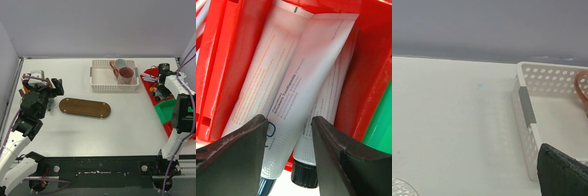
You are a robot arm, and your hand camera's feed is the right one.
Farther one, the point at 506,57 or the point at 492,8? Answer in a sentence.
The point at 506,57 sits farther back.

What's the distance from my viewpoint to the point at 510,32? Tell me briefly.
65.9 centimetres or so.

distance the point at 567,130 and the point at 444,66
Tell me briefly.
About 28.0 centimetres.

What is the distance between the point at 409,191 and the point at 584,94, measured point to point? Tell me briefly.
Approximately 38.4 centimetres.

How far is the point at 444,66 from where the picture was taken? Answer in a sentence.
It's roughly 63.6 centimetres from the lens.

